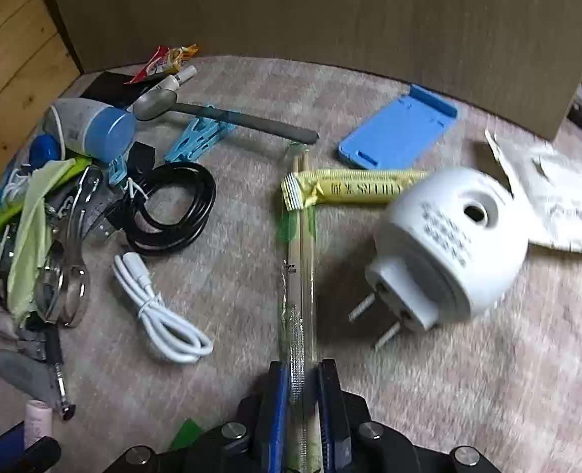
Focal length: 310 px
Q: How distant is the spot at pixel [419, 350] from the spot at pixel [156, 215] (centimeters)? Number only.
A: 15.8
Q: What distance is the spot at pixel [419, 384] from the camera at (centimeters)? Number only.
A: 10.9
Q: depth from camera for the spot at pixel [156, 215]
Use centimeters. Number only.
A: 17.4
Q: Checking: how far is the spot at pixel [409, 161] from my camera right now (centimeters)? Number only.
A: 15.3
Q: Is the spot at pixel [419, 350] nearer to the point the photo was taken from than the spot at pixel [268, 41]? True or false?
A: true
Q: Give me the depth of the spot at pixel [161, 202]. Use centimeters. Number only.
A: 17.6
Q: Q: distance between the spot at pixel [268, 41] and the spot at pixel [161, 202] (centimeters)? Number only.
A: 15.4
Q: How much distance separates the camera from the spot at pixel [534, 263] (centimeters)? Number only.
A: 11.9
